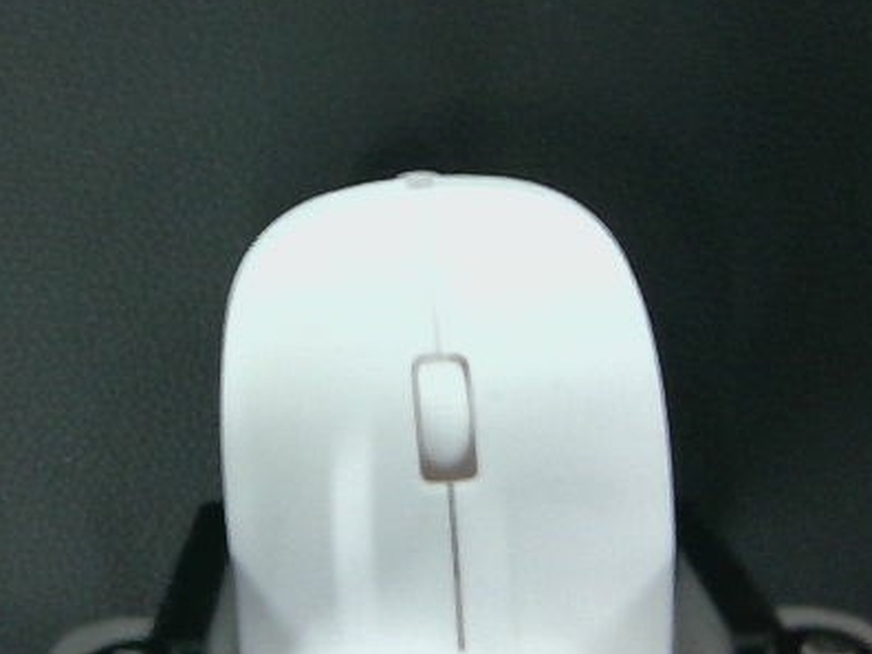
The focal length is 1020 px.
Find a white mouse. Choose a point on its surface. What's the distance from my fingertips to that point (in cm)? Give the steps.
Where the fingertips would meet: pixel (446, 554), depth: about 16.0 cm
White mouse: pixel (450, 489), depth: about 13.2 cm
Ahead = object depth - fingertip depth = 13.2 - 16.0 = -2.8 cm
Right of the fingertips: about -0.2 cm
Down from the fingertips: about -1.8 cm
Total distance = sqrt(ahead^2 + right^2 + down^2) = sqrt((-2.8)^2 + (-0.2)^2 + (-1.8)^2) = 3.3 cm
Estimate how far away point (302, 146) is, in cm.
15.3
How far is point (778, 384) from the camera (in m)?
0.161
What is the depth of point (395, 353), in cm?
13.1
